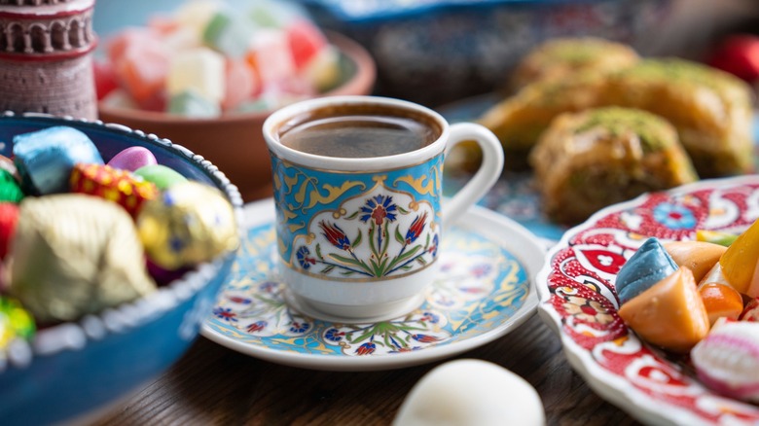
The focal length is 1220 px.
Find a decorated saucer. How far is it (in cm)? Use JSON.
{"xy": [396, 342], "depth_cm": 42.1}
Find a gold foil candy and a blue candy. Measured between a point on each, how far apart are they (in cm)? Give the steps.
Gold foil candy: pixel (76, 258), depth: about 32.3 cm
Blue candy: pixel (52, 158), depth: about 37.8 cm
Difference across the image: about 3.6 cm
Depth difference = 37.8 - 32.3 = 5.5 cm
Total distance = sqrt(difference across the image^2 + depth difference^2) = sqrt(3.6^2 + 5.5^2) = 6.6 cm
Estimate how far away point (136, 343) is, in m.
0.322
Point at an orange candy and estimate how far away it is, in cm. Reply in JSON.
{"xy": [668, 313], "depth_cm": 37.5}
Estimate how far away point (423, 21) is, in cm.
66.6
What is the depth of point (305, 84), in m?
0.597
